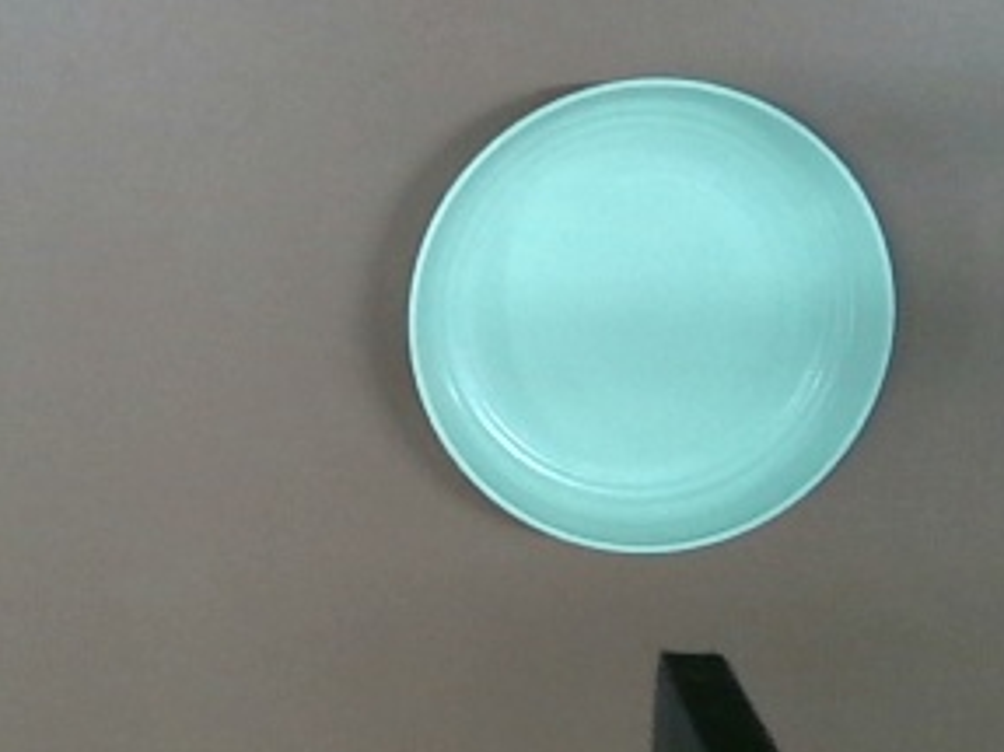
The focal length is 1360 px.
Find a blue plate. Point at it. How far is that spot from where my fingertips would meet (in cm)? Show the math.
Where the fingertips would meet: at (258, 720), depth ≈ 16.4 cm
Blue plate: at (655, 271), depth ≈ 57.4 cm
Forward = object depth − fingertip depth = 57.4 − 16.4 = 41.0 cm
Right of the fingertips ≈ 14.2 cm
Down from the fingertips ≈ -3.6 cm
Straight-line distance = √(forward² + right² + down²) = √(41.0² + 14.2² + (-3.6)²) = 43.5 cm
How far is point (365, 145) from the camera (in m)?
0.574
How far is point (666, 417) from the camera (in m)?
0.582
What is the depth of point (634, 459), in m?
0.585
